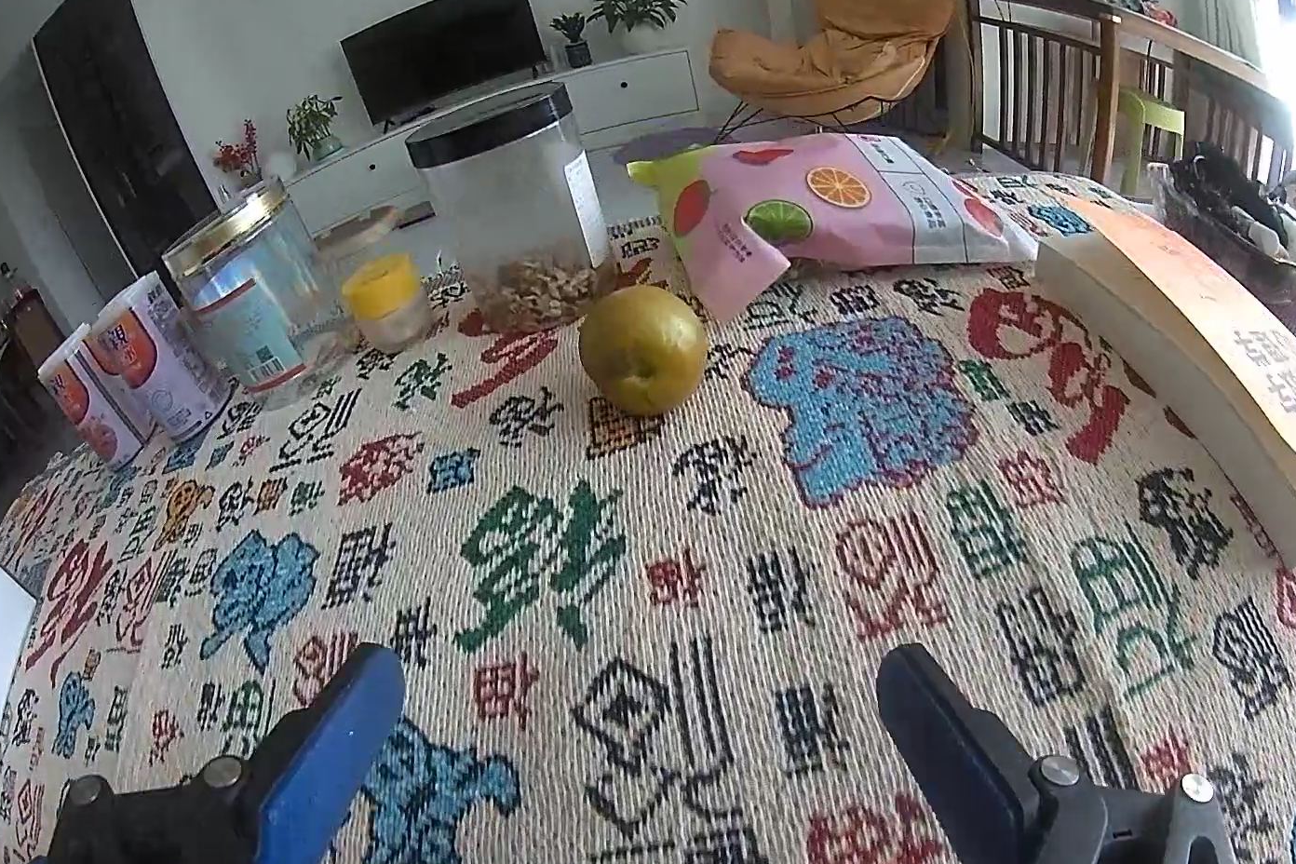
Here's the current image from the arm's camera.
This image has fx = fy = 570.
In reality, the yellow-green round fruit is 4.5 cm wide.
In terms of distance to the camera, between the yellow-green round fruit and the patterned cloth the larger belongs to the yellow-green round fruit.
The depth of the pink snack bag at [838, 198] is 23.5 cm.
